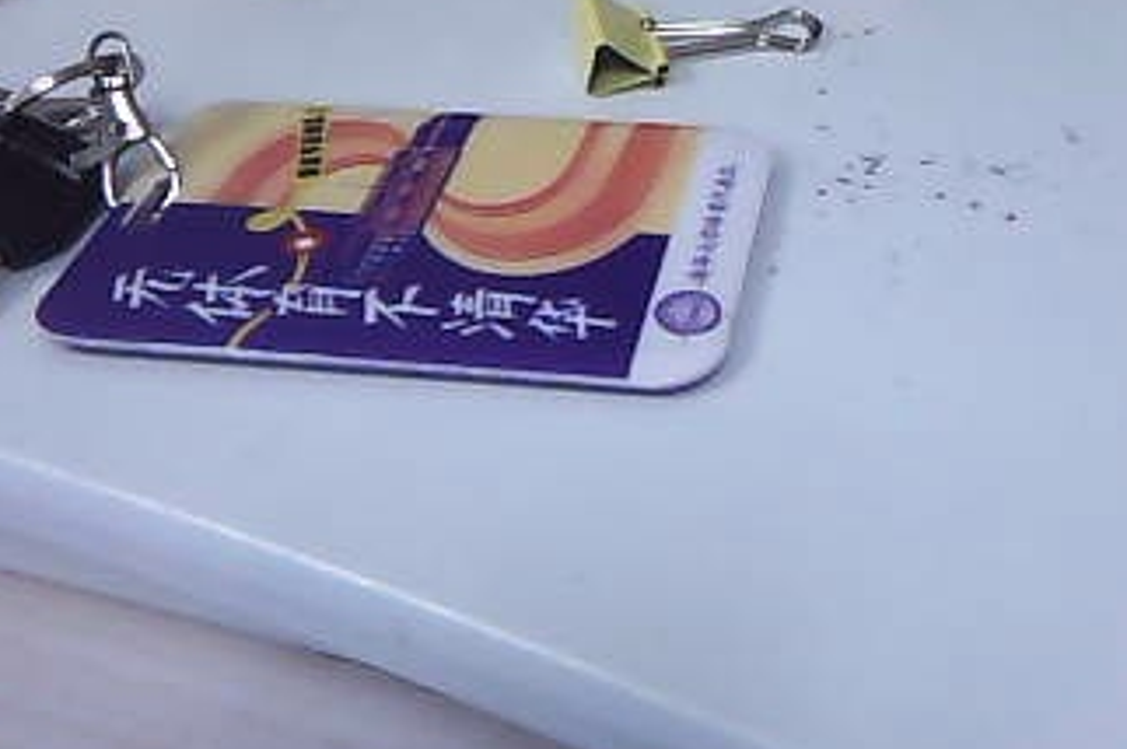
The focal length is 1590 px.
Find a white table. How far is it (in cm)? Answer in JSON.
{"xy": [1111, 446], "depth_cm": 22.7}
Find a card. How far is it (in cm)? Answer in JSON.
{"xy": [407, 292], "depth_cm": 25.3}
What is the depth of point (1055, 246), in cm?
26.4
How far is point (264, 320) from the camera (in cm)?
24.9
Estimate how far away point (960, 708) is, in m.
0.193
